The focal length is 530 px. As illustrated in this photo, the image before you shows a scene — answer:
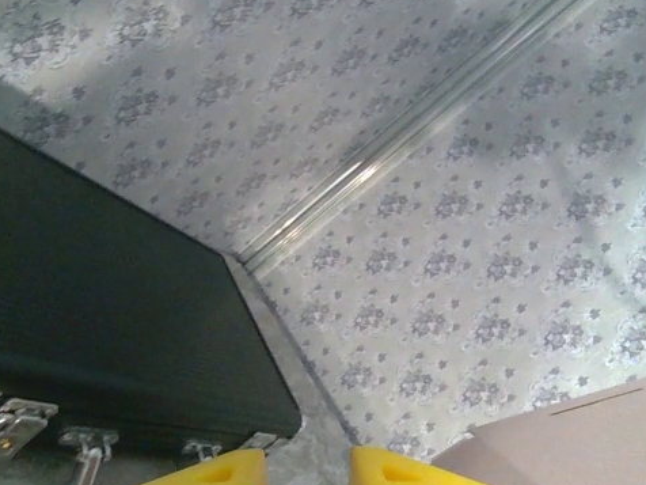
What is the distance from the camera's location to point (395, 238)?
31.73 inches

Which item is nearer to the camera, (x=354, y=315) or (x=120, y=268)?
(x=120, y=268)

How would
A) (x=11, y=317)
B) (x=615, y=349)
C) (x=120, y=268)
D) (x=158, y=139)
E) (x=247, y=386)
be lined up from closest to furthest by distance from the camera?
(x=11, y=317) → (x=120, y=268) → (x=247, y=386) → (x=158, y=139) → (x=615, y=349)

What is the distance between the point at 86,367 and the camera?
10.03 inches

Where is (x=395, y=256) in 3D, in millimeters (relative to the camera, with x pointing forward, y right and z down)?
(800, 107, 21)

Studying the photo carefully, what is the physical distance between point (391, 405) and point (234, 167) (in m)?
0.394

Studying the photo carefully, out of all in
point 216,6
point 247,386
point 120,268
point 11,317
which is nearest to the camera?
point 11,317

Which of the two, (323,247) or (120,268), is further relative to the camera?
(323,247)

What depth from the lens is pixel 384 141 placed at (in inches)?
32.27

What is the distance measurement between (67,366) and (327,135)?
557 millimetres

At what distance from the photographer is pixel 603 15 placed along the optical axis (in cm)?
76.9

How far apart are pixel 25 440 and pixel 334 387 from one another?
1.910ft

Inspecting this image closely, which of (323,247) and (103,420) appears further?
(323,247)

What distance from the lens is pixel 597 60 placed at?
75.9 centimetres

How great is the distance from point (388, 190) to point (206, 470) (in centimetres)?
76.6

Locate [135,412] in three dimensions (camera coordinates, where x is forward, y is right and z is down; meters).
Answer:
(0.282, -0.103, 0.093)

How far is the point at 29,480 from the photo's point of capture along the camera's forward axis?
25.9cm

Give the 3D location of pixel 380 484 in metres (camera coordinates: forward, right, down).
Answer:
(0.073, 0.008, 0.034)

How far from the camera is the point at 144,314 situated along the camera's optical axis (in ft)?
1.095

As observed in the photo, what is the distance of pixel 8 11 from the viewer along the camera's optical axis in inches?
15.13

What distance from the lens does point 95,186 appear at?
0.397 meters

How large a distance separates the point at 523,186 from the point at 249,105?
1.305ft

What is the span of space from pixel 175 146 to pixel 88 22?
17.6cm
